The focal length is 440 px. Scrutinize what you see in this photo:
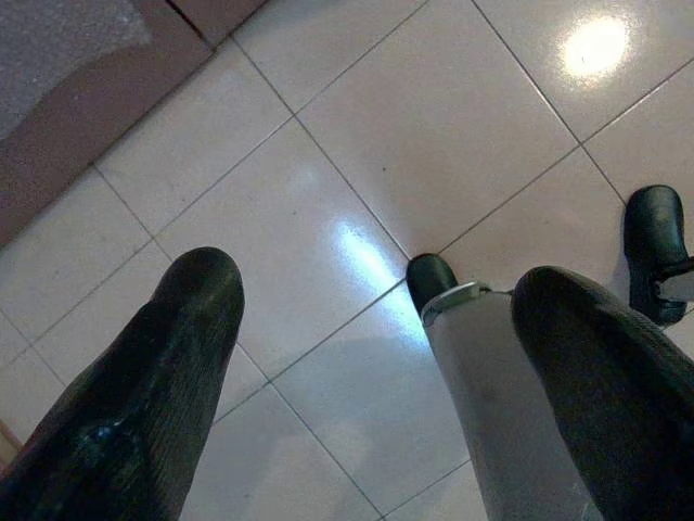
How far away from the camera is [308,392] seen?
69.0 centimetres

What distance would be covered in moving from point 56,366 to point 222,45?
0.575 metres

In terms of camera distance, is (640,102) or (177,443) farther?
(640,102)

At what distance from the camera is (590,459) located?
7.6cm

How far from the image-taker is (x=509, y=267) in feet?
2.097

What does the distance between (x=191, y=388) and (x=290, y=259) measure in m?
0.589

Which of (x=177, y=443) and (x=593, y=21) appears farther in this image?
(x=593, y=21)

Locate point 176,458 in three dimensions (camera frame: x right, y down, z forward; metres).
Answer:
(-0.027, 0.030, 0.066)

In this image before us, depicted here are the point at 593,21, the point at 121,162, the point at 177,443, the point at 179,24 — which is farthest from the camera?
the point at 121,162

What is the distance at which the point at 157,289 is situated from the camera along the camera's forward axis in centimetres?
8.5

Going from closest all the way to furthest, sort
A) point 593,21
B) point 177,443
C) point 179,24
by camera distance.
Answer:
point 177,443
point 179,24
point 593,21

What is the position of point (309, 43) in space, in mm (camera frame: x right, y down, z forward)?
(-56, -298, 598)

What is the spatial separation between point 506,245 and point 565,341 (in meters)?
0.581

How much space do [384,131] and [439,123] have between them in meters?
0.077

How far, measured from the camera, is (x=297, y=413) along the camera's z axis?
0.697 m

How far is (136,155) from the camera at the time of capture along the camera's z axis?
64.6cm

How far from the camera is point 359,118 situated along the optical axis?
61.8cm

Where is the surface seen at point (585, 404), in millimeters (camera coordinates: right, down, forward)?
(42, 26, 77)

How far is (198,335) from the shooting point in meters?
0.075

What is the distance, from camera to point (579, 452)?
7.9 cm

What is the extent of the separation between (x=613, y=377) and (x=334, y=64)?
0.606m

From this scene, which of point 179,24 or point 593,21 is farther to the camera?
point 593,21

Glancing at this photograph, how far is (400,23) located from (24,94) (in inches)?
17.53
